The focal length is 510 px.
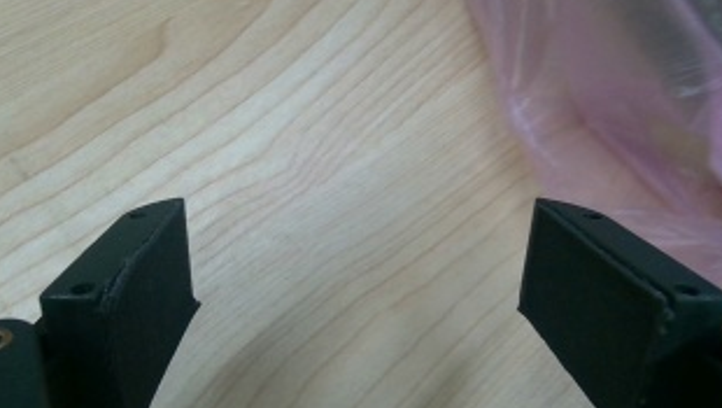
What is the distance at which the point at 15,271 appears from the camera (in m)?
0.121

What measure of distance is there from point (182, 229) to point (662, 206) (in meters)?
0.132

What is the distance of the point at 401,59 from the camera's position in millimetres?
172

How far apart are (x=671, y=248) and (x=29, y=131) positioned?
181mm

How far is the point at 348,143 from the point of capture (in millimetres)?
152

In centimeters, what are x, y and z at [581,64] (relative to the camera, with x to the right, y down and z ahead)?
(7.1, -4.5, 17.2)

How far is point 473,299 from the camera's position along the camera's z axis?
13.1 cm

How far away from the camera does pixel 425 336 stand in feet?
0.410

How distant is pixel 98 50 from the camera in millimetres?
162

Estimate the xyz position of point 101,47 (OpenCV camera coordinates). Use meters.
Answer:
(-0.086, -0.052, 0.162)

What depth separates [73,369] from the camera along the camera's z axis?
0.208 ft

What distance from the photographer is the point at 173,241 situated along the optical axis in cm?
8.5

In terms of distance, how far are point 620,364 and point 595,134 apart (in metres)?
0.105

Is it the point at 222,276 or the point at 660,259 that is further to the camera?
the point at 222,276

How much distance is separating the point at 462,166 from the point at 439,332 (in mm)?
51

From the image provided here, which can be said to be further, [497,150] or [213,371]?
[497,150]

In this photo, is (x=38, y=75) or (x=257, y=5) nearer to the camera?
(x=38, y=75)

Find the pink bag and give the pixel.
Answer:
(643, 99)
